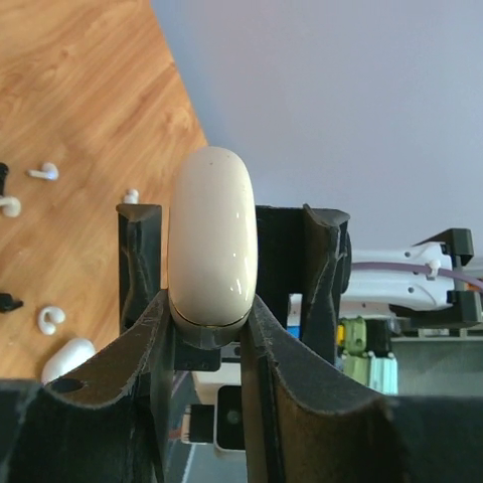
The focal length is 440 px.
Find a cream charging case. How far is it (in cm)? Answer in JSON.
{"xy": [210, 231], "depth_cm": 10.1}
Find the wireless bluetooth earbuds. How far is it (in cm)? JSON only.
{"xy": [5, 206], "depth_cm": 39.0}
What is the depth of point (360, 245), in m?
0.967
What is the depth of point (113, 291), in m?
0.527
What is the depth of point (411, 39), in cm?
66.8
